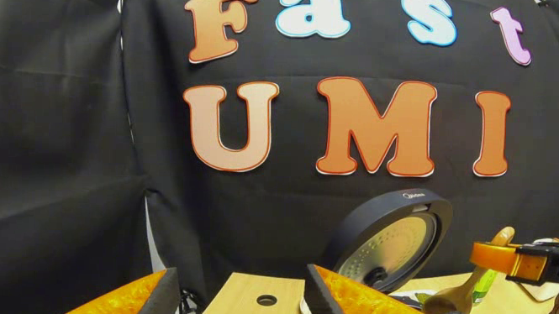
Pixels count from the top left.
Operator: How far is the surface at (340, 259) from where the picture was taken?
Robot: It's 327 millimetres away.
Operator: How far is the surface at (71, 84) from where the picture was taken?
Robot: It's 632 millimetres away.
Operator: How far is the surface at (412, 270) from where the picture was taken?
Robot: It's 440 millimetres away.
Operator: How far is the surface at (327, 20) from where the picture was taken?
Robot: It's 758 millimetres away.
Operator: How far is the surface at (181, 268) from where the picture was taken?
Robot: It's 994 millimetres away.
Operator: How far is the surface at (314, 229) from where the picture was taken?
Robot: It's 836 millimetres away.
